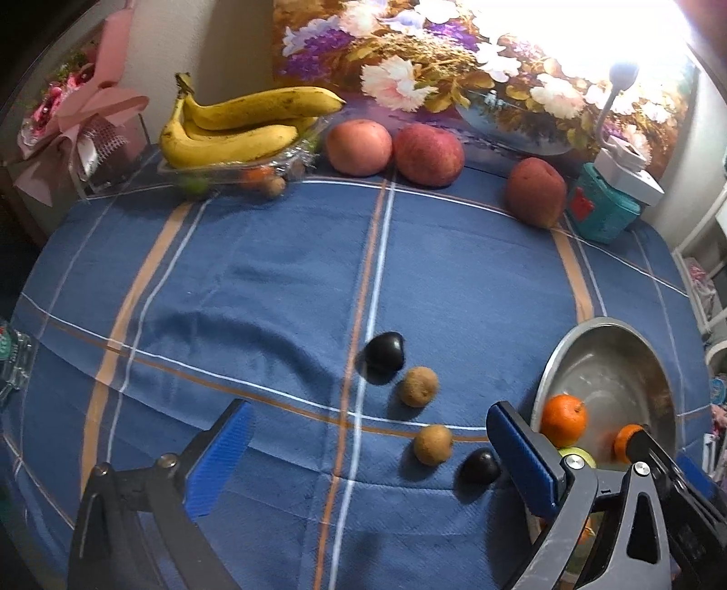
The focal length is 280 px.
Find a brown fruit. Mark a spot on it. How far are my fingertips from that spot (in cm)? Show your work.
Where the fingertips would meet: at (367, 391), depth ≈ 13.1 cm
Brown fruit: at (419, 386), depth ≈ 16.6 cm
Ahead = object depth - fingertip depth = 16.6 - 13.1 = 3.5 cm
Right of the fingertips ≈ 3.2 cm
Down from the fingertips ≈ 0.7 cm
Total distance = √(ahead² + right² + down²) = √(3.5² + 3.2² + 0.7²) = 4.8 cm
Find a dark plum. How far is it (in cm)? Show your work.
Location: (385, 351)
Edge pixels: (364, 352), (403, 352)
Size in pixels = 403 - 364 = 39 px
Real size ≈ 2.6 cm
Depth = focal length · real size / size in pixels = 280 · 2.6 / 39 = 18.7 cm
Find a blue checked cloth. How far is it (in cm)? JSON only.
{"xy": [273, 282], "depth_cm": 21.4}
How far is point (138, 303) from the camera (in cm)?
19.9
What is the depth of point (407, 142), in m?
0.247
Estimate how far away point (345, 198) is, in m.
0.262
